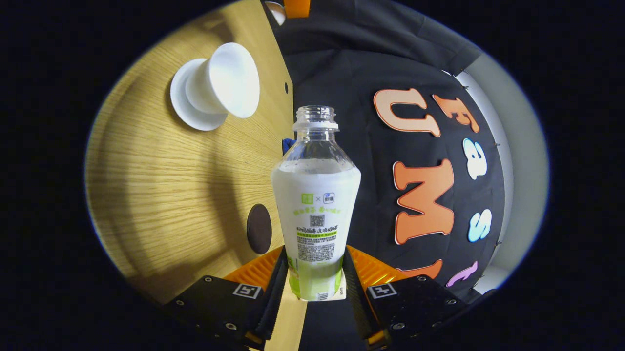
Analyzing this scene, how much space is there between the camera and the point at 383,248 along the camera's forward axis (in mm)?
360

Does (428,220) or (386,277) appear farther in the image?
(428,220)

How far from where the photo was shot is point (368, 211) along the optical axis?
379mm

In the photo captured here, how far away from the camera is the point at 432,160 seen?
14.02 inches

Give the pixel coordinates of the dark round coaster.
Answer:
(259, 228)

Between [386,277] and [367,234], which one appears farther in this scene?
[367,234]

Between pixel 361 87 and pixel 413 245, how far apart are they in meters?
0.578

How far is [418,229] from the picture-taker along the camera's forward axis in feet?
1.125

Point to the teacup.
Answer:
[222,80]

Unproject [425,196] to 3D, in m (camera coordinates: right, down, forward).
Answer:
(0.313, 0.055, 0.349)

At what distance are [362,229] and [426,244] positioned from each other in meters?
0.226

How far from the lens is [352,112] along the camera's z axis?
0.405 metres

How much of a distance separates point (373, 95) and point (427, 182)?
34.1 cm

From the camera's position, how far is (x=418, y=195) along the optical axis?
13.90 inches

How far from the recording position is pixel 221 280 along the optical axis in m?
0.058

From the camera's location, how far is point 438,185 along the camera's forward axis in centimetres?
34.5

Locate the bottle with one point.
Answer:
[316,204]

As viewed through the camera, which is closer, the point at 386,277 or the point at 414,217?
the point at 386,277

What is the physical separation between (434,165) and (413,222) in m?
0.200

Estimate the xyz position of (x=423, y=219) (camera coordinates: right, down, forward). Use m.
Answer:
(0.310, 0.127, 0.343)
